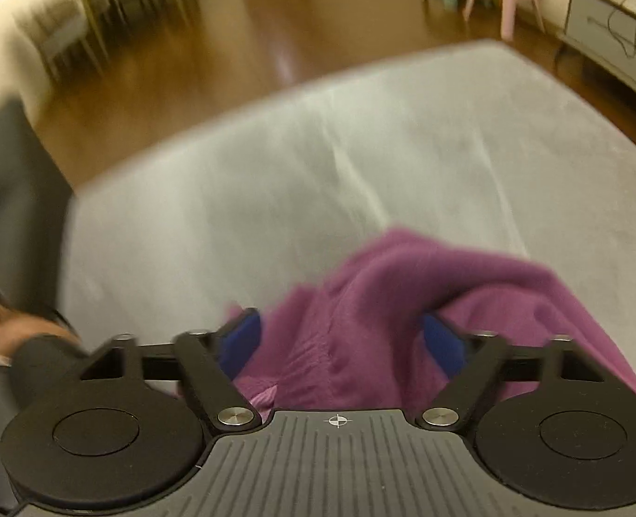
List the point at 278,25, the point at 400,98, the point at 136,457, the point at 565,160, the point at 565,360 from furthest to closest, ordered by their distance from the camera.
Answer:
the point at 278,25, the point at 400,98, the point at 565,160, the point at 565,360, the point at 136,457

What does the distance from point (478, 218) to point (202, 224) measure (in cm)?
25.6

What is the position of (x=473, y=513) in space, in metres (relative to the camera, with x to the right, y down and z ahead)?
(0.022, 0.038, 0.037)

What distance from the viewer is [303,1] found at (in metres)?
2.133

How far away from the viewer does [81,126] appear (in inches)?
74.74

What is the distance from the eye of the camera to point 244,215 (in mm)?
324

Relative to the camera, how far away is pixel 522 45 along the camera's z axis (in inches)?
50.50

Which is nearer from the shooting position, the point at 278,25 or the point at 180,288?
the point at 180,288

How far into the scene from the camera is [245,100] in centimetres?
148.1

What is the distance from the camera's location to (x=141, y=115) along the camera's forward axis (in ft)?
5.506

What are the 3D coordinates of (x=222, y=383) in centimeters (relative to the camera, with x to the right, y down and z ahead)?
(-2.1, 2.7, 7.0)

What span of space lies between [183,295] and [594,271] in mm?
355

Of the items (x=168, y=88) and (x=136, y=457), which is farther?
(x=168, y=88)

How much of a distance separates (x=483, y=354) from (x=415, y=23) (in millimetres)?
2127

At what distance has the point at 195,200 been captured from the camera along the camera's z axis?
34.9 cm

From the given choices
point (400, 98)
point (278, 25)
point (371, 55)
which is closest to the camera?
point (400, 98)

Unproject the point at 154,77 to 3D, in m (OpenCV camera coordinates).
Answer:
(-1.142, -1.212, 1.949)

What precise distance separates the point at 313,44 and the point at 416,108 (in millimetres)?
1652

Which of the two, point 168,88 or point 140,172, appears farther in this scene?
point 168,88

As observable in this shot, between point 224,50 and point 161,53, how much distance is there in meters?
0.768

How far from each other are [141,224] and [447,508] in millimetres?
387

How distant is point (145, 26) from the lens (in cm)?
284.5

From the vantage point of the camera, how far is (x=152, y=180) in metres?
0.386
